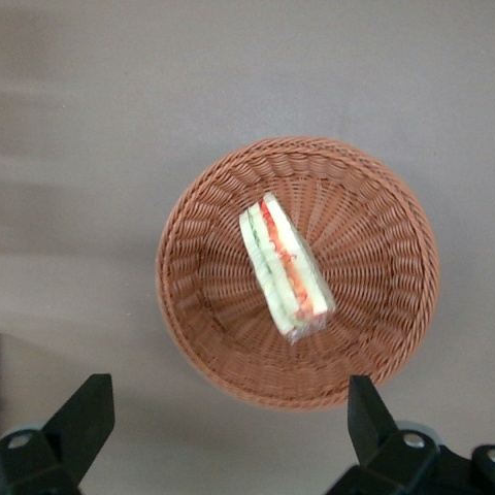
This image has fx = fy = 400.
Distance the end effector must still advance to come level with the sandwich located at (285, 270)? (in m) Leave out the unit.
0.209
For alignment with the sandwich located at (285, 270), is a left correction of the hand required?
No.
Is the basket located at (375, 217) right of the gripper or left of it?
right
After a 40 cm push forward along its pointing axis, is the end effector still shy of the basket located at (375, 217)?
No.
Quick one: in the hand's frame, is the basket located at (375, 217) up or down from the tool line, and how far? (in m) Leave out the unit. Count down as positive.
-0.045
